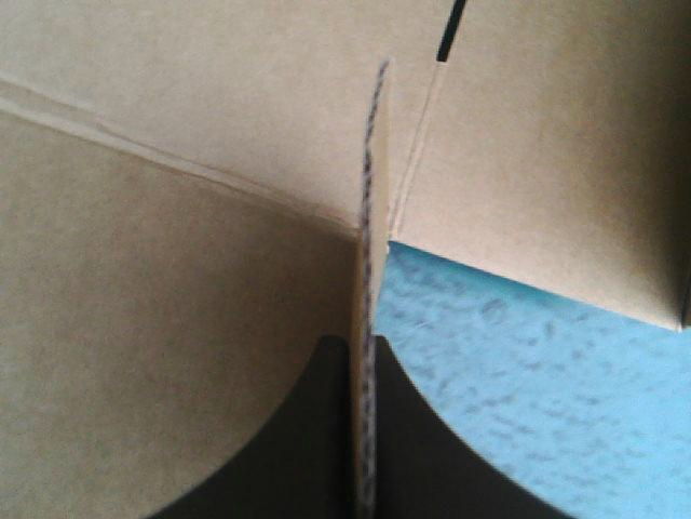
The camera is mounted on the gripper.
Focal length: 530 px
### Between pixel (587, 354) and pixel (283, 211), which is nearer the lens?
pixel (283, 211)

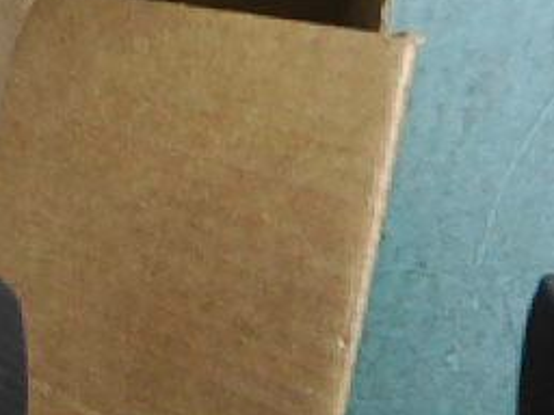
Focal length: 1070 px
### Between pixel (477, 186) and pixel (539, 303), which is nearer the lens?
pixel (539, 303)

